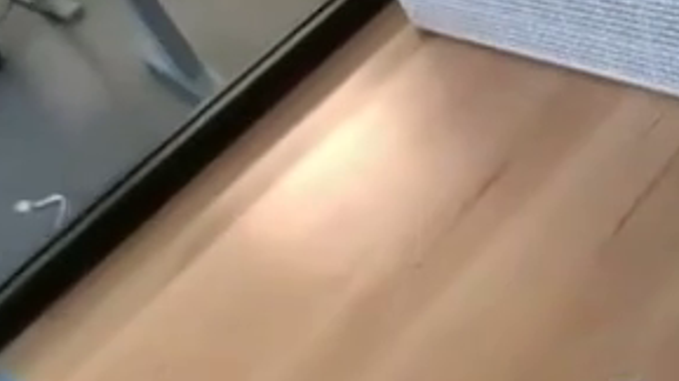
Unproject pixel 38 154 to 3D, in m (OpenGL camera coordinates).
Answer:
(-0.911, 0.102, -2.485)

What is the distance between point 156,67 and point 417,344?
2.37 meters

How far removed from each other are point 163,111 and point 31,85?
2.608ft

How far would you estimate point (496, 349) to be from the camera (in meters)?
0.28

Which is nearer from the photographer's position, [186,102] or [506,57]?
[506,57]

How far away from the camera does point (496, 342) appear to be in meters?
0.28

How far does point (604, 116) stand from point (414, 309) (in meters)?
0.12

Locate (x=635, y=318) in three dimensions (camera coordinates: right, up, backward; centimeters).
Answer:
(10.7, -4.6, -26.1)

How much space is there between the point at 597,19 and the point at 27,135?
254.8cm

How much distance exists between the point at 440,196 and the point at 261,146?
12.5 centimetres

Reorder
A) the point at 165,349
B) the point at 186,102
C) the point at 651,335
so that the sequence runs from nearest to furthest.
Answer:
the point at 651,335
the point at 165,349
the point at 186,102

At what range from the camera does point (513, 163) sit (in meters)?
0.34

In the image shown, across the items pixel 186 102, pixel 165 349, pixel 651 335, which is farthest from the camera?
pixel 186 102

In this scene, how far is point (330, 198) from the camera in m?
0.38

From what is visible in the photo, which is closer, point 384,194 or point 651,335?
point 651,335

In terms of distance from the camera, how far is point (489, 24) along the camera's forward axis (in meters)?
0.38

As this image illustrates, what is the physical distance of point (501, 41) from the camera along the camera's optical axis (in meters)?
0.39

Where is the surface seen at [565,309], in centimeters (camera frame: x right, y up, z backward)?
(8.5, -4.4, -27.8)

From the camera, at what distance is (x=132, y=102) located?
2.46 metres

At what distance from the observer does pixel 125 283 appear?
0.40 m

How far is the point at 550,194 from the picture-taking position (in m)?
0.32

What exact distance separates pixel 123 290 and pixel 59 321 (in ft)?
0.12

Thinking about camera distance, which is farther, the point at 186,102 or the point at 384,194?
the point at 186,102
